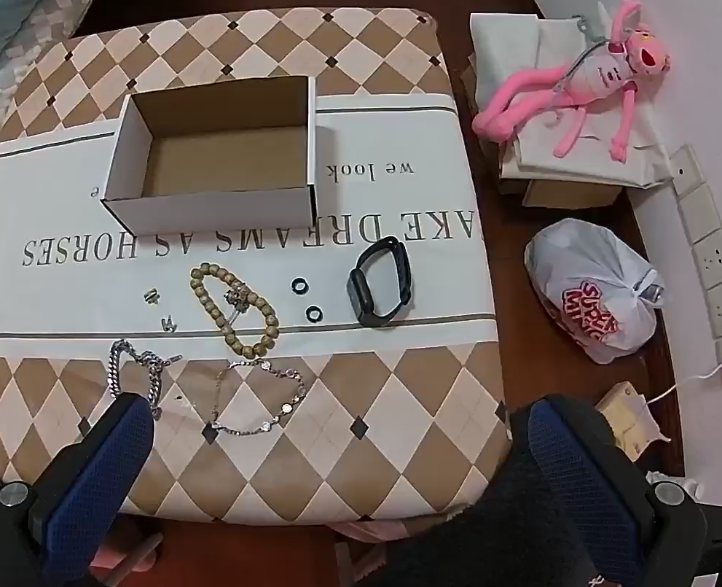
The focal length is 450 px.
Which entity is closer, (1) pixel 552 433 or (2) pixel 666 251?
(1) pixel 552 433

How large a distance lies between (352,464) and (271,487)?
0.067 m

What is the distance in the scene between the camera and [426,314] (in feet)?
1.247

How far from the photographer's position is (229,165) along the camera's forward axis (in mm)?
411

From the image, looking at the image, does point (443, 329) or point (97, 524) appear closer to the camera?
point (97, 524)

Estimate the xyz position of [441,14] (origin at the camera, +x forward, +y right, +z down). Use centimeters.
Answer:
(112.4, 24.8, -81.2)

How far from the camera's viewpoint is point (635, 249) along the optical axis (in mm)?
840

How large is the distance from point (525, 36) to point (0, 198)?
3.256 feet

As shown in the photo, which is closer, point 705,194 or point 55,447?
point 55,447

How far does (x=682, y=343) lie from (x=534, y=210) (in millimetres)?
434

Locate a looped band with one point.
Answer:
(379,281)

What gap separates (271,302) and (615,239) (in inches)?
26.17

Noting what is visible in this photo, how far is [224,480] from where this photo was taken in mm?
328

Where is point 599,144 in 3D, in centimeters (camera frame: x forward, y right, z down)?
(75.4, 46.8, -28.2)

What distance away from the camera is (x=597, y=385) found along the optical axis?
2.703 feet

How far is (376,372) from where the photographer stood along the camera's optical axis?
1.191ft

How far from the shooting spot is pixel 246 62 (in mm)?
457

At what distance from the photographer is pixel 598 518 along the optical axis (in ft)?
0.240
